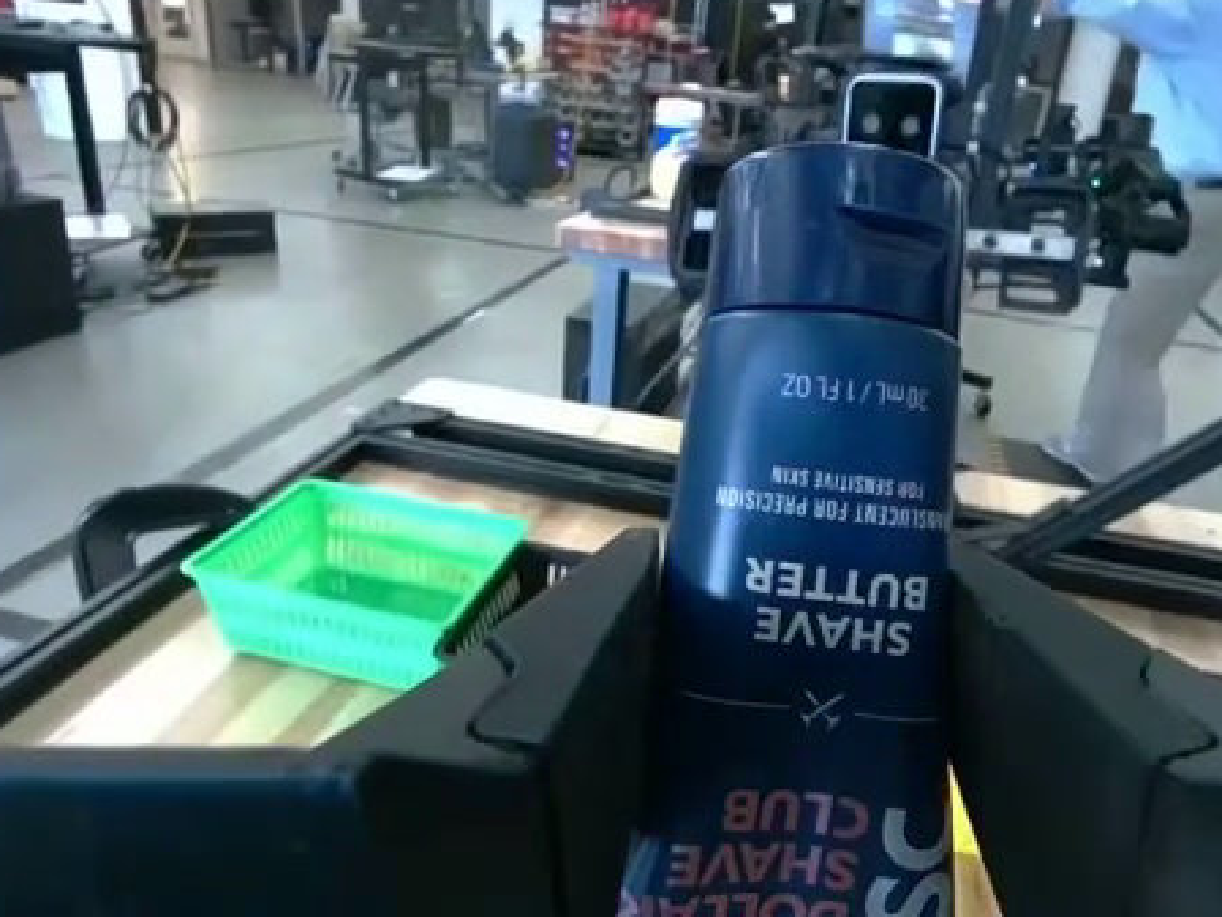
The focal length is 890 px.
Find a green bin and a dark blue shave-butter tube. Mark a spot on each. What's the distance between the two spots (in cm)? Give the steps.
Green bin: at (349, 578), depth ≈ 55.8 cm
Dark blue shave-butter tube: at (812, 401), depth ≈ 9.1 cm
Gap in the image plane ≈ 25.6 cm
Depth gap = 55.8 - 9.1 = 46.7 cm
Distance = √(gap in the image plane² + depth gap²) = √(25.6² + 46.7²) = 53.3 cm
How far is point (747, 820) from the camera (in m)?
0.087
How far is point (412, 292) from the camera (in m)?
4.259
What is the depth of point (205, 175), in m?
4.971
